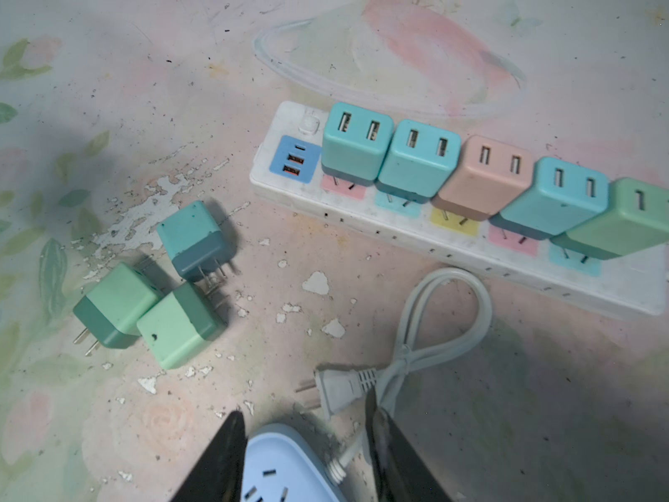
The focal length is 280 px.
Along the image's vertical axis, the teal cube adapter at column 356, row 137 is displaced from the mint-green cube-shaped plastic plug at column 181, row 325 in this direction: up.
For the teal cube adapter at column 356, row 137 to get to the white power strip at column 619, row 288, it must be dragged across the image to the right.
The white power strip at column 619, row 288 sits, compared with the mint-green cube-shaped plastic plug at column 181, row 325, to the right in the photo.
The way the white power strip at column 619, row 288 must go, vertically in the frame, to land at the teal cube adapter at column 356, row 137 is up.
